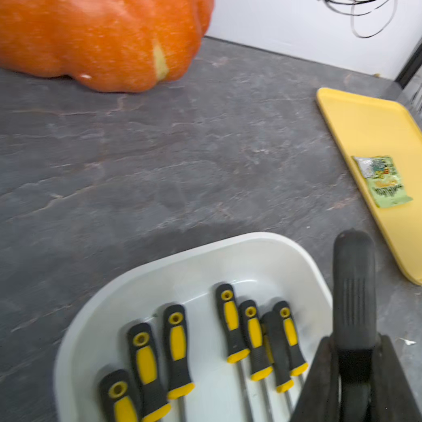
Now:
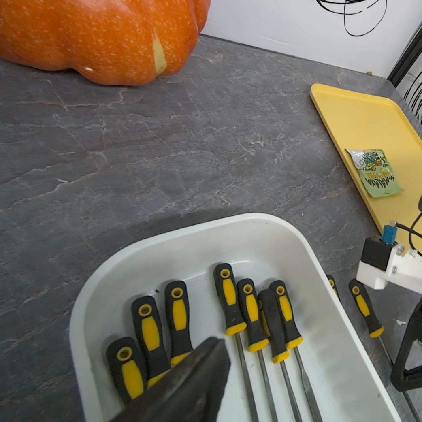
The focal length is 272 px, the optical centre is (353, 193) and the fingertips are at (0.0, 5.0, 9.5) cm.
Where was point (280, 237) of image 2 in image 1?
[285, 256]
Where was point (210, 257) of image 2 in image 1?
[211, 278]
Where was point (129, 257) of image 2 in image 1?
[123, 286]
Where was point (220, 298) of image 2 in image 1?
[221, 322]
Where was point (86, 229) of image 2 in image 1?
[81, 248]
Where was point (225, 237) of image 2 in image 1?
[226, 258]
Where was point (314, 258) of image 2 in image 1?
[319, 279]
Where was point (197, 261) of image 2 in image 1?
[197, 282]
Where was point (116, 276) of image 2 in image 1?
[109, 307]
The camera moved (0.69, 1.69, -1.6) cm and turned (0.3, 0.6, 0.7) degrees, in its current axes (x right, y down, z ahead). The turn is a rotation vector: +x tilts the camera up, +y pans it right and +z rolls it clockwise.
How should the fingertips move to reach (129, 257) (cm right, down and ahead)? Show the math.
Same point in image 1: (123, 286)
Lens distortion: small
With the camera's turn undone = (123, 286) rotated by (-0.3, -0.6, -0.7) degrees = (119, 291)
Shift in y = 291 - 257 = 34 px
Pixels from centre = 291 - 193 = 98 px
Depth = (focal length * move down - pixels from centre * move ahead) / shift = (272 * 1.69 - 98 * (-1.6)) / 34 = (459.68 - (-156.8)) / 34 = 616.48 / 34 = 18.1 cm
Right of the camera ~ -14.9 cm
Down from the camera ~ 4.0 cm
Offset = (right, down, depth) - fingertips = (-14.9, 4.0, 18.1) - (0.0, 5.0, 9.5) = (-14.9, -1.0, 8.6) cm
Would closing now pinch that exact spot? no
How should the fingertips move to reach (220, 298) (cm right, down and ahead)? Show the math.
Same point in image 1: (221, 322)
Lens distortion: small
With the camera's turn undone = (221, 322) rotated by (-0.3, -0.6, -0.7) degrees = (219, 326)
Shift in y = 326 - 298 = 28 px
Pixels from centre = 326 - 193 = 133 px
Depth = (focal length * move down - pixels from centre * move ahead) / shift = (272 * 1.69 - 133 * (-1.6)) / 28 = (459.68 - (-212.8)) / 28 = 672.48 / 28 = 24.0 cm
Right of the camera ~ -11.7 cm
Down from the camera ~ 8.7 cm
Offset = (right, down, depth) - fingertips = (-11.7, 8.7, 24.0) - (0.0, 5.0, 9.5) = (-11.7, 3.7, 14.5) cm
Would closing now pinch that exact spot? no
